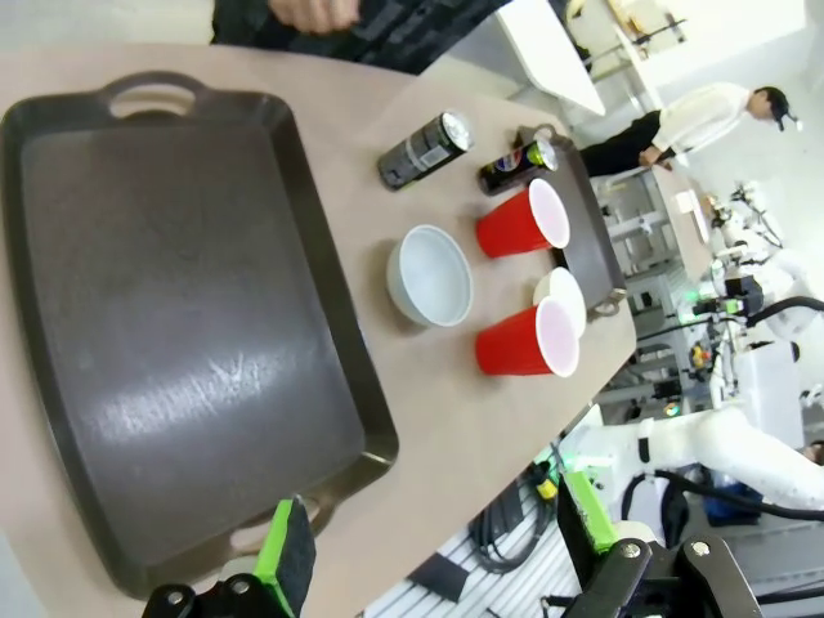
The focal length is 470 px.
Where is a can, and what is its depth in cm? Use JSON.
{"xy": [442, 140], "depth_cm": 49.2}
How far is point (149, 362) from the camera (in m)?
0.331
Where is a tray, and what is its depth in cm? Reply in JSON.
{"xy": [204, 372], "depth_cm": 36.3}
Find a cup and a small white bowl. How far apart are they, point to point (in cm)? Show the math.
Cup: pixel (531, 222), depth ≈ 56.9 cm
Small white bowl: pixel (428, 273), depth ≈ 55.8 cm
Offset in the image plane ≈ 14.9 cm
Depth offset = 56.9 - 55.8 = 1.1 cm
Straight-line distance = sqrt(offset in the image plane^2 + depth offset^2) = sqrt(14.9^2 + 1.1^2) = 14.9 cm
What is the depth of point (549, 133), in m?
0.923
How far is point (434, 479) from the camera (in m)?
0.516
